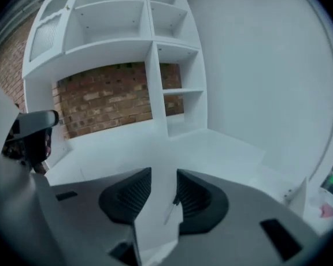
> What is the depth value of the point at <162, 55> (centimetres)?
40.2
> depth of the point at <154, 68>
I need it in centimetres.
34.7
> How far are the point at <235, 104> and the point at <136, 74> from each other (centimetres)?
76.3
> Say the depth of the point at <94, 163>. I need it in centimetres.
32.0
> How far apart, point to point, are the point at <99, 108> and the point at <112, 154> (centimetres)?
37.8
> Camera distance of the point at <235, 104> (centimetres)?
53.3
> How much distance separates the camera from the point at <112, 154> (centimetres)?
37.7
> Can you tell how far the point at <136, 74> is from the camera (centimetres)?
53.9
